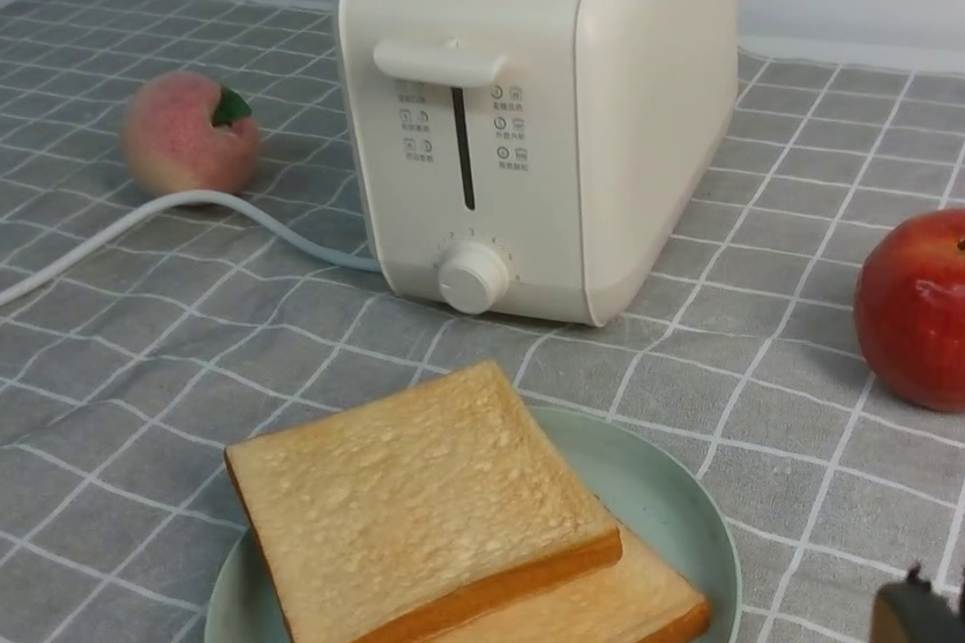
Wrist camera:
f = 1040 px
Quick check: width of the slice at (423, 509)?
approx. 11.2cm

